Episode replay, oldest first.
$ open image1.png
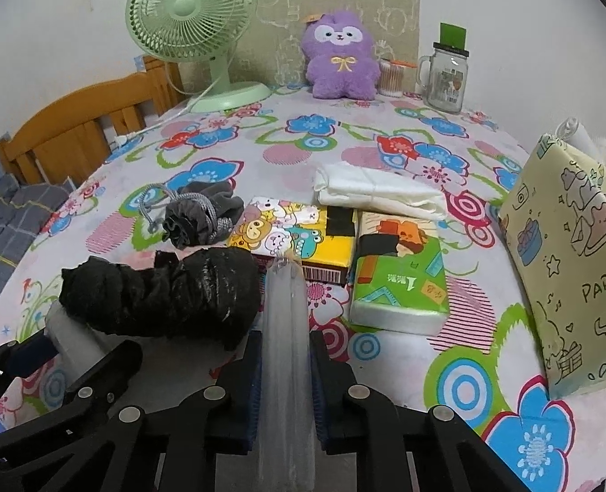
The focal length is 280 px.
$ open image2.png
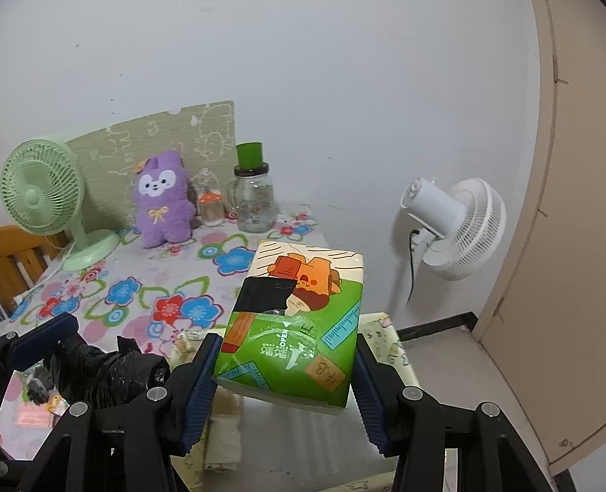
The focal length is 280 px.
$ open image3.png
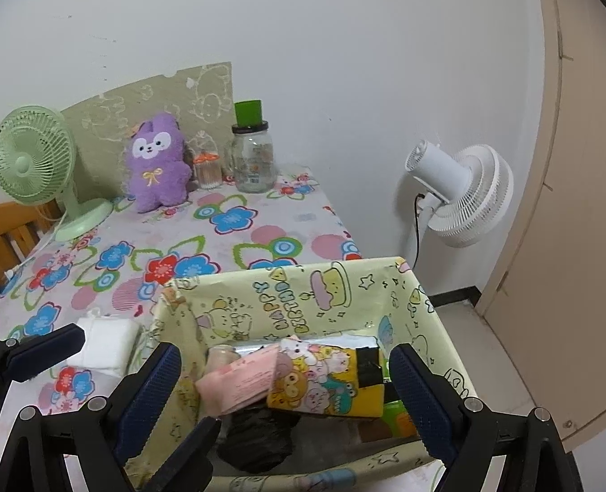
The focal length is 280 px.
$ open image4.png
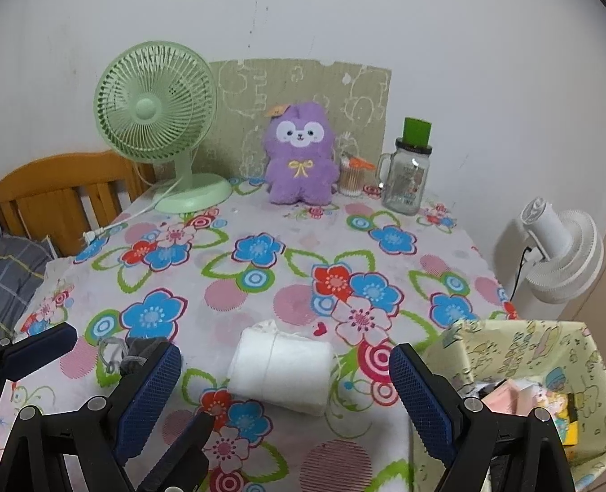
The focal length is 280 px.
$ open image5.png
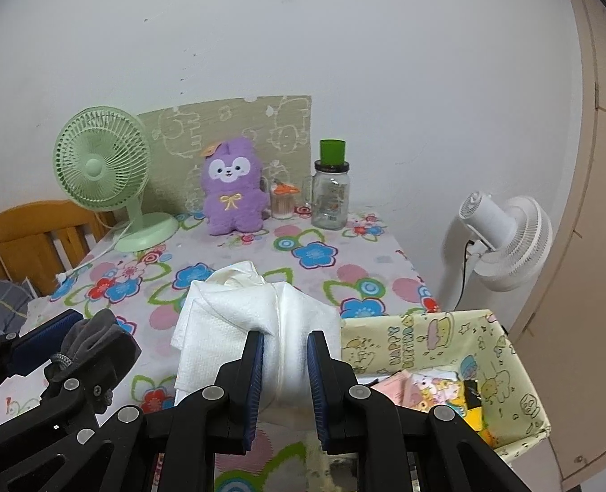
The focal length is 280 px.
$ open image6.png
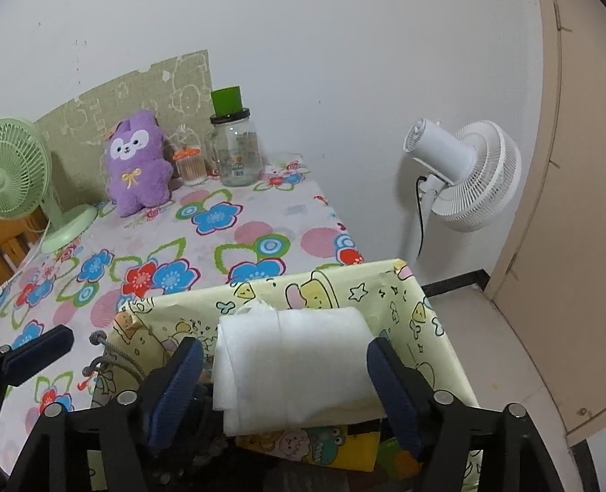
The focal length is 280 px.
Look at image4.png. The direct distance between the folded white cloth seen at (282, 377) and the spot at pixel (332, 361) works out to 5 centimeters.
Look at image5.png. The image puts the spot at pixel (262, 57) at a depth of 52 centimeters.
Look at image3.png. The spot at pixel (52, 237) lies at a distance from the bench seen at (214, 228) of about 43 centimeters.
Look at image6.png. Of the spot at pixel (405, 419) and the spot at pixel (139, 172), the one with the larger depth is the spot at pixel (139, 172).
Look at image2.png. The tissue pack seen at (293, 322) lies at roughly 10 centimeters from the camera.
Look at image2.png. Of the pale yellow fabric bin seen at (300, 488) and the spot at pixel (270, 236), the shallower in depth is the pale yellow fabric bin seen at (300, 488).
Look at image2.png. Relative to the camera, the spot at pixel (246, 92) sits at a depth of 56 centimeters.
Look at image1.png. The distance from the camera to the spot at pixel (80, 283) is 10 centimeters.
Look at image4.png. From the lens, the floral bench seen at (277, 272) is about 36 centimeters away.
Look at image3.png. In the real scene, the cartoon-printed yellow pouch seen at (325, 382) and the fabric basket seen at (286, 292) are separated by 8 centimeters, point to point.
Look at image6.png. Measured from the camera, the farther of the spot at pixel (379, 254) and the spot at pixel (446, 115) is the spot at pixel (379, 254).
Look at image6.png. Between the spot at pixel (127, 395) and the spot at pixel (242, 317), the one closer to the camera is the spot at pixel (127, 395).
